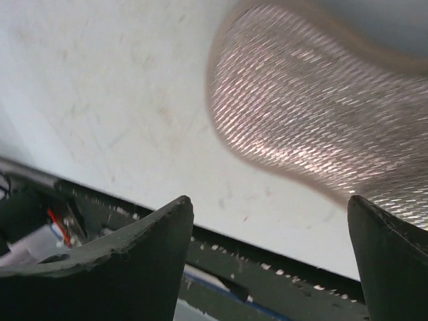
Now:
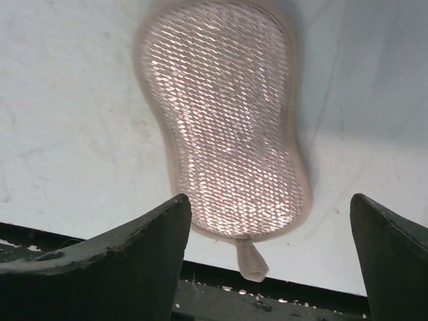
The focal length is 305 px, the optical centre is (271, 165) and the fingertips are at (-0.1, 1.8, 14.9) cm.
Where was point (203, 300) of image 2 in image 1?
[249, 275]
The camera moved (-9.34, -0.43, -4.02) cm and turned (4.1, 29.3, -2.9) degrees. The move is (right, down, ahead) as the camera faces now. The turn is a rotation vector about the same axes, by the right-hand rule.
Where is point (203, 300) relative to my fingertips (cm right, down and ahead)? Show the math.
Match in image 1: (249, 275)
Lens distortion: small
Corrected for the turn = (249, 275) rotated by (-4.1, -29.3, 2.9) degrees = (57, 320)
Shift in x = 57 - 203 = -146 px
Pixels from centre = 57 - 271 = -214 px
Depth = (focal length * move right - pixels from centre * move ahead) / shift = (305 * (-9.34) - (-214) * (-4.02)) / (-146) = (-2848.7 - 860.28) / (-146) = -3708.98 / (-146) = 25.4 cm
Right of the camera ≈ -5.7 cm
Down from the camera ≈ 11.4 cm
Offset = (right, down, depth) - fingertips = (-5.7, 11.4, 25.4) - (-0.1, 1.8, 14.9) = (-5.6, 9.6, 10.5) cm
Between the fingers? no
